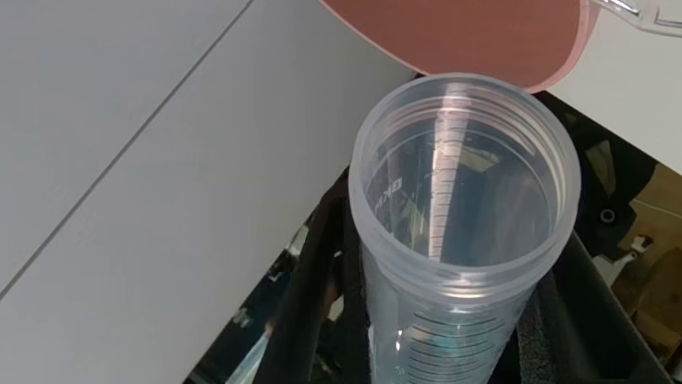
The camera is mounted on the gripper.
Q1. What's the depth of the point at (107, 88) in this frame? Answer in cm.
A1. Approximately 34.2 cm.

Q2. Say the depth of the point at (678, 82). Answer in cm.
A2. Approximately 27.8 cm.

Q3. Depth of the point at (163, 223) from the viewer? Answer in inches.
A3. Approximately 18.6 in.

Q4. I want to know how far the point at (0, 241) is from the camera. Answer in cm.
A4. Approximately 34.3 cm.

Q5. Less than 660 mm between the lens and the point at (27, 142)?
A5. Yes.

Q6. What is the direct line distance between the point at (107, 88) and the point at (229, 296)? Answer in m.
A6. Approximately 0.381 m.

